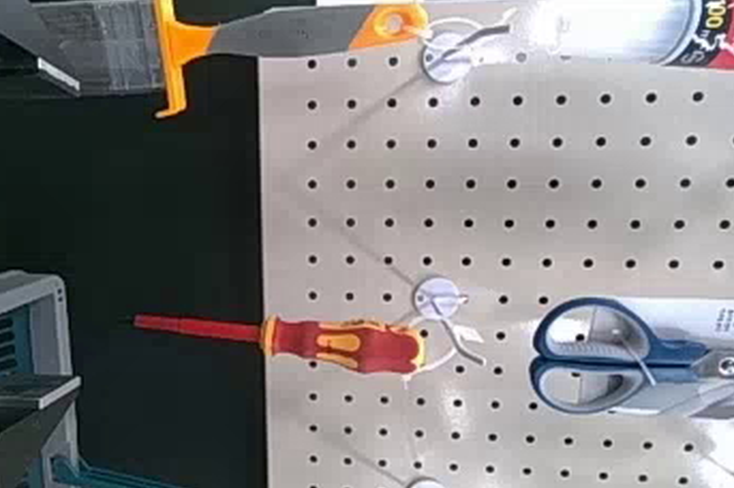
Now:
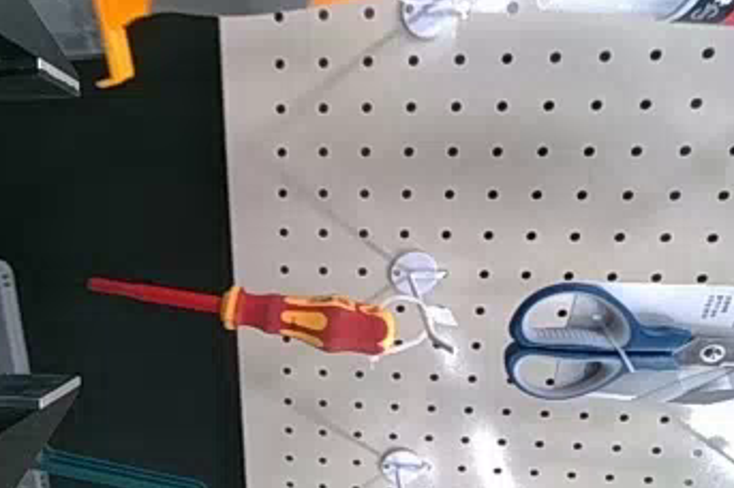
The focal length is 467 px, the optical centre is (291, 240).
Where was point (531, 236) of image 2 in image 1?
[547, 263]
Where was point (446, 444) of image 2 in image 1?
[471, 473]
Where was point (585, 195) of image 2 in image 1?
[595, 224]
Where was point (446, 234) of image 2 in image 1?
[466, 261]
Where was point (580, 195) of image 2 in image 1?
[591, 224]
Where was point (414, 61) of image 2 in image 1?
[433, 102]
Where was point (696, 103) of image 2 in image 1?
[691, 140]
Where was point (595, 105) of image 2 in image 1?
[600, 142]
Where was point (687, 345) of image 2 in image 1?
[704, 358]
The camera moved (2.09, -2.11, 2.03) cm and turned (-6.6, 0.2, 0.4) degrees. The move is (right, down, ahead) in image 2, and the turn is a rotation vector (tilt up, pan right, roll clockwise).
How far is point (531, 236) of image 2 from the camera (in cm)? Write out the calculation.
Same point in image 1: (547, 263)
Lens distortion: small
Without the rotation = (547, 263) rotated by (6.6, -0.2, -0.4) degrees = (545, 207)
Disparity in y = 207 - 236 = -29 px
Pixels from centre = 207 - 240 = -33 px
Depth = (focal length * move down - pixels from centre * move ahead) / disparity = (467 * (-2.11) - (-33) * 2.03) / (-29) = (-985.37 - (-66.99)) / (-29) = -918.38 / (-29) = 31.7 cm
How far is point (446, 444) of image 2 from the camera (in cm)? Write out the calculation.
Same point in image 1: (471, 473)
Lens distortion: small
Without the rotation = (471, 473) rotated by (6.6, -0.2, -0.4) degrees = (462, 408)
Disparity in y = 408 - 444 = -36 px
Pixels from centre = 408 - 240 = 168 px
Depth = (focal length * move down - pixels from centre * move ahead) / disparity = (467 * (-2.11) - 168 * 2.03) / (-36) = (-985.37 - 341.04) / (-36) = -1326.41 / (-36) = 36.8 cm
